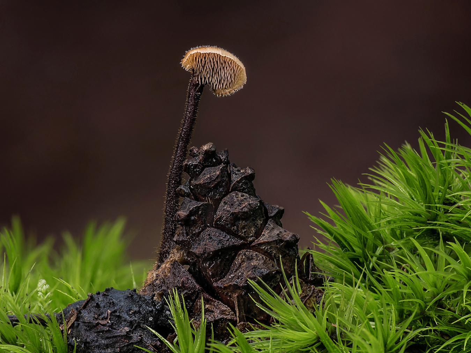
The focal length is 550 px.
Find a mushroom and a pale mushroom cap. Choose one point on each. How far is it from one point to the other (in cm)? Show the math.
Mushroom: at (220, 84), depth ~ 11.5 cm
Pale mushroom cap: at (215, 69), depth ~ 11.2 cm
Gap across the image ~ 0.3 cm
Depth gap = 11.5 - 11.2 = 0.3 cm
Distance = sqrt(gap across the image**2 + depth gap**2) = sqrt(0.3**2 + 0.3**2) = 0.4 cm
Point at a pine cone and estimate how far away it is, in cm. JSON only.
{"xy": [227, 244], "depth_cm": 10.0}
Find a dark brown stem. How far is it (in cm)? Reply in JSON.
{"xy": [177, 169], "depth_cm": 11.2}
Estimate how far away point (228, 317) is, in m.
0.099
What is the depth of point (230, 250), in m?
0.100
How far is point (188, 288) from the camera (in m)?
0.101
